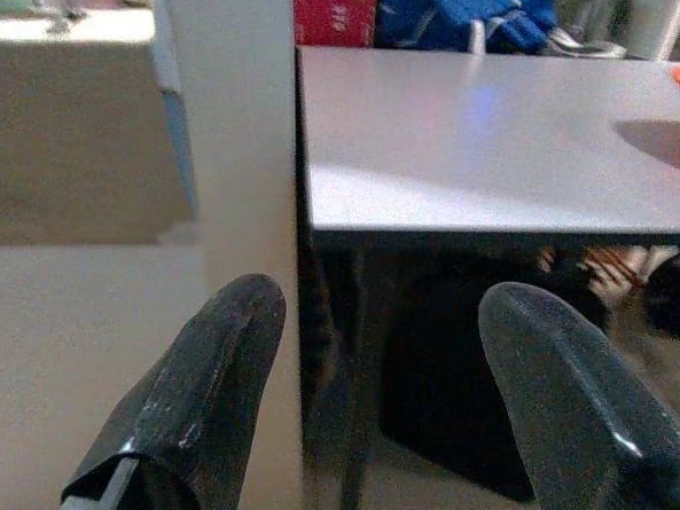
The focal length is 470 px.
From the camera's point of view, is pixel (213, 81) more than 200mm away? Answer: yes
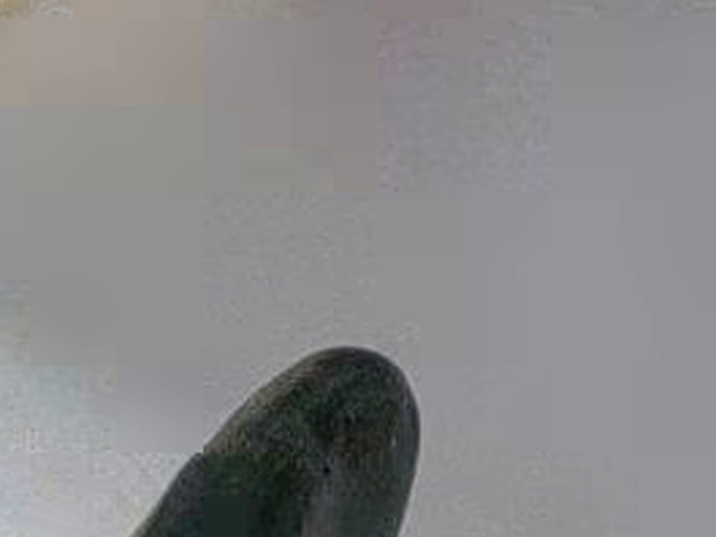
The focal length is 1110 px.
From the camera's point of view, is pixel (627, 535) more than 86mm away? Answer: yes
